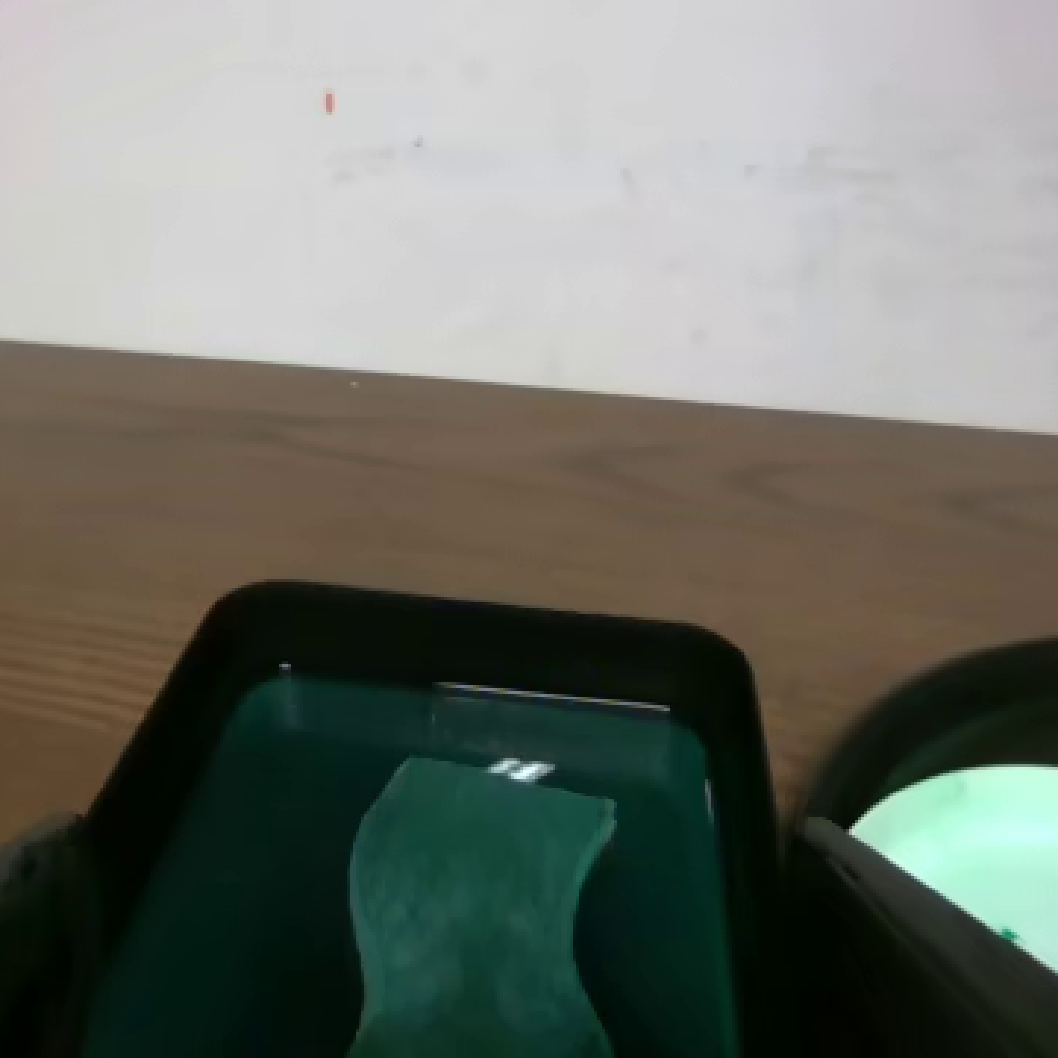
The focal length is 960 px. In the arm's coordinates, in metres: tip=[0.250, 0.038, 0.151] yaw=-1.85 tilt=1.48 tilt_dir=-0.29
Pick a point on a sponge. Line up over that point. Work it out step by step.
Sponge: at (477, 900)
Where the gripper would land: below the picture
Error right in the picture ≈ 0.014 m
Error up in the picture ≈ 0.099 m
Picture right, in the arm's axes = (cos(yaw), sin(yaw)) = (cos(-1.85), sin(-1.85)) = (-0.276, -0.961)
Picture up, in the arm's axes = (-sin(yaw), cos(yaw)) = (0.961, -0.276)
Move = error right · picture right + error up · picture up = 0.014 · (-0.276, -0.961) + 0.099 · (0.961, -0.276) = (0.091, -0.041) m
New position = tip + move = (0.250, 0.038) + (0.091, -0.041) = (0.341, -0.003) m
Length of the move = √(0.091² + (-0.041)²) = 0.100 m
Lined up to begin with (within 0.02 m)? 0.100 ≥ 0.02, so no
